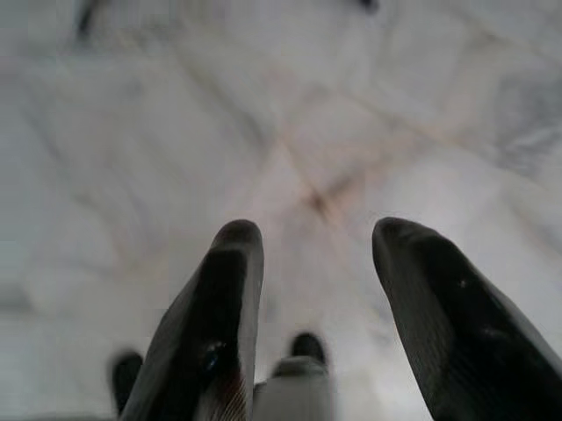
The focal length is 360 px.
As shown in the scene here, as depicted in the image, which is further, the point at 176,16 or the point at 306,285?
the point at 176,16

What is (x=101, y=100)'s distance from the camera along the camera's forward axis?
0.80m

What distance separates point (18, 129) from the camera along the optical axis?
80.3 centimetres

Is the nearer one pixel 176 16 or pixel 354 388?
pixel 354 388

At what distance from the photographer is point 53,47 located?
82.6 centimetres

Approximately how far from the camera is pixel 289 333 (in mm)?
605

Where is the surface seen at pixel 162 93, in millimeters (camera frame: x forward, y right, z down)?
(791, -265, -251)

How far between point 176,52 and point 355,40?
1.327 feet

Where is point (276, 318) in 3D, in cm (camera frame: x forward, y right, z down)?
(61.3, -0.9, 19.7)

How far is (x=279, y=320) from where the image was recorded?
0.61m

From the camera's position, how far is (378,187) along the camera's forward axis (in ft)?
2.17

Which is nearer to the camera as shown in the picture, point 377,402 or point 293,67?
point 377,402

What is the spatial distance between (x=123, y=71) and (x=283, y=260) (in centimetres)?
57.0

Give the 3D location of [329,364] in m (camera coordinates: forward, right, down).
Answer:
(0.588, 0.081, 0.266)

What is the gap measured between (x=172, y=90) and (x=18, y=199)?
1.357ft

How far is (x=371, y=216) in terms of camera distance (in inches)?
25.45

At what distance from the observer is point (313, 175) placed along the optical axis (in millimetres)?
676

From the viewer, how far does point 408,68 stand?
77.1cm

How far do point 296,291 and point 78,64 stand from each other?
0.72m

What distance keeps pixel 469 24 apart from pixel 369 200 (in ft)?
1.66

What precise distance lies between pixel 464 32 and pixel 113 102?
2.664 ft
